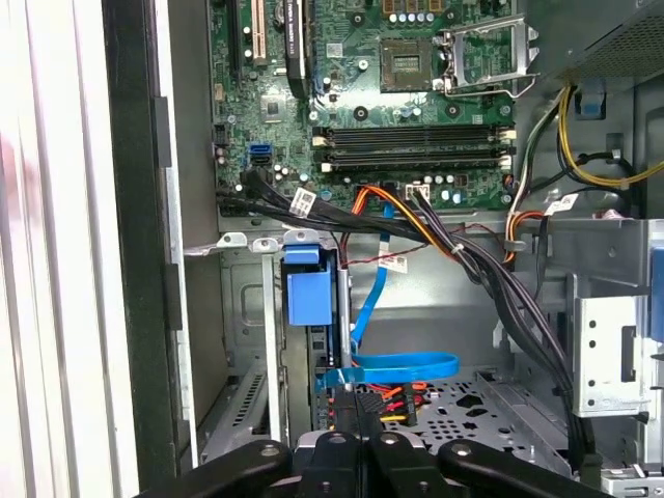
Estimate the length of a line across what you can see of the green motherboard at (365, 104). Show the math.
Physical size ≈ 24.5 cm
Endpoints: (214, 104), (512, 104)
Size in the image = 512 - 214 = 298 px
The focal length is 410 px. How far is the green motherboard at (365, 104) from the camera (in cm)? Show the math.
Distance from the camera = focal length · physical size / size in the image = 410 · 24.5 / 298 = 33.7 cm
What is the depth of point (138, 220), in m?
0.186
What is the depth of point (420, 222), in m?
0.290
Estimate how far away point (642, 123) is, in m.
0.342
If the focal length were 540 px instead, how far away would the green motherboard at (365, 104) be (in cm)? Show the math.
Distance from the camera = focal length · physical size / size in the image = 540 · 24.5 / 298 = 44.4 cm
